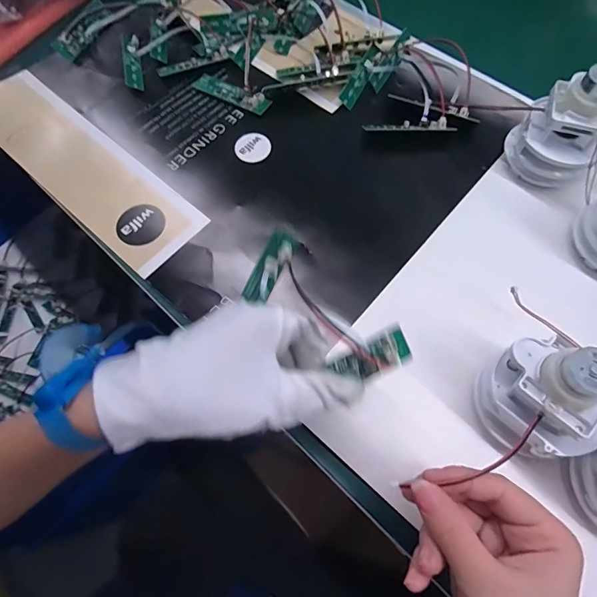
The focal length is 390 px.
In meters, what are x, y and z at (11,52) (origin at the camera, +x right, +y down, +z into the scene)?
(-0.321, -0.275, 0.440)

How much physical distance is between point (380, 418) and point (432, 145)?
260mm

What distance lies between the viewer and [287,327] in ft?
0.69

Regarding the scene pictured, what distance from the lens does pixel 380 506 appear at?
253 mm

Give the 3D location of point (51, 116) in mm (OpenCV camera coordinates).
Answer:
(-249, -183, 397)

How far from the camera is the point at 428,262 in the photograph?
316mm

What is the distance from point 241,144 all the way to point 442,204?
0.19m

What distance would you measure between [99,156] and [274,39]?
0.23 m

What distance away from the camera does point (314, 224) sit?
1.127 feet

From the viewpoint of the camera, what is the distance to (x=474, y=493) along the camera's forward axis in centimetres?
19.5

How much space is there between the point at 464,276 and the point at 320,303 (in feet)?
0.38

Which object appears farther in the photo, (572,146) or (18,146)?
(18,146)

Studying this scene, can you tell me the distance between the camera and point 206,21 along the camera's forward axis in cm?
42.5

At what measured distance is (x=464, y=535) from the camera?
0.18 meters

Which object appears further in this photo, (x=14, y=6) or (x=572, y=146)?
(x=14, y=6)

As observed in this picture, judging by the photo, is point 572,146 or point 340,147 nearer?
point 572,146

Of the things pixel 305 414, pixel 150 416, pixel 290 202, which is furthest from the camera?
pixel 290 202

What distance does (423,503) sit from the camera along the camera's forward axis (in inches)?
7.52

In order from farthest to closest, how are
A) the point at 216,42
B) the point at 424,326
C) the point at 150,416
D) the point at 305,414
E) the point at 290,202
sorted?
the point at 216,42 > the point at 290,202 > the point at 424,326 > the point at 305,414 > the point at 150,416

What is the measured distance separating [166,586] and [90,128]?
0.44 m

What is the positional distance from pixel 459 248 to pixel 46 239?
2.300 feet

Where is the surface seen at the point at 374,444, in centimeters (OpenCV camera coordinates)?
(5.1, 9.9, 26.8)

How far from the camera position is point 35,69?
431mm
